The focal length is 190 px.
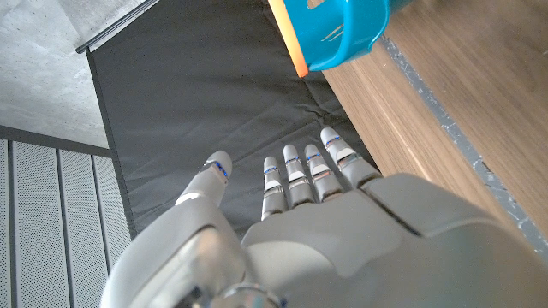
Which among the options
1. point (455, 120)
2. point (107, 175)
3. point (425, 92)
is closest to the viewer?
point (455, 120)

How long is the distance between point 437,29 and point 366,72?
0.14 metres

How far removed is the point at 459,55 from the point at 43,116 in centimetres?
171.8

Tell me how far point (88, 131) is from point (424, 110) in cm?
176.4

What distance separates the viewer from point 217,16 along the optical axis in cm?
66.8

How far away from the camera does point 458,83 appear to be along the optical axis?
163 mm

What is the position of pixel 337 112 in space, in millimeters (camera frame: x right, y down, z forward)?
(182, -115, 510)

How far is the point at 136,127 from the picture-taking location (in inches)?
28.36

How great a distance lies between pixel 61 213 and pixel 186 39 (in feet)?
3.90

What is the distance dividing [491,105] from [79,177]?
1798 millimetres

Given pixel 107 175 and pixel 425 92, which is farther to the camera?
pixel 107 175

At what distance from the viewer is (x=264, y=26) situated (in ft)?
1.99

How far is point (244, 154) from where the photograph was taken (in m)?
0.58

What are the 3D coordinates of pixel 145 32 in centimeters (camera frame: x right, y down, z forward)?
(-49.5, -46.4, 76.1)

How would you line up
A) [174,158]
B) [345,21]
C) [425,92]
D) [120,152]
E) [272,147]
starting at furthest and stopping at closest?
[120,152] > [174,158] > [272,147] > [425,92] > [345,21]

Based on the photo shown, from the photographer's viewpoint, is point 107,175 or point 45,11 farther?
point 107,175

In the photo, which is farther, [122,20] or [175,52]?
[122,20]

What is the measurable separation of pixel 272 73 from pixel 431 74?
1.478 ft

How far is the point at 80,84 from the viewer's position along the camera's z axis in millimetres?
1014

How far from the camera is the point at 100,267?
1.12 m

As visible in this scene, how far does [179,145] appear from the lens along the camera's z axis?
2.144 feet

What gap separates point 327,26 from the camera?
259mm

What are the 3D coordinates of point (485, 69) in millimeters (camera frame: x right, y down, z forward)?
(156, -60, 139)
